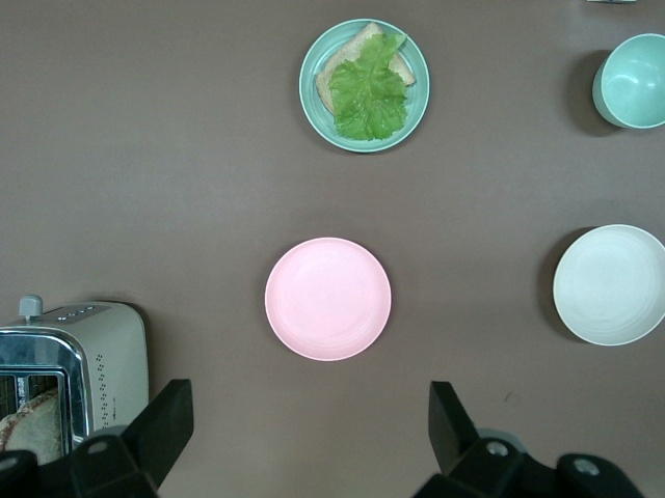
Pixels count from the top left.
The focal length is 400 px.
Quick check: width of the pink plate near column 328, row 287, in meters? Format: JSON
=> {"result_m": 0.20}
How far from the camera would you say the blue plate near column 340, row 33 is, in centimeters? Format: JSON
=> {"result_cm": 61}
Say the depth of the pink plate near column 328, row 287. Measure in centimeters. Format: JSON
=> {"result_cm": 65}
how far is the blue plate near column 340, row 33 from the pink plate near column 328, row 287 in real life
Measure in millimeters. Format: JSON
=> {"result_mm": 394}
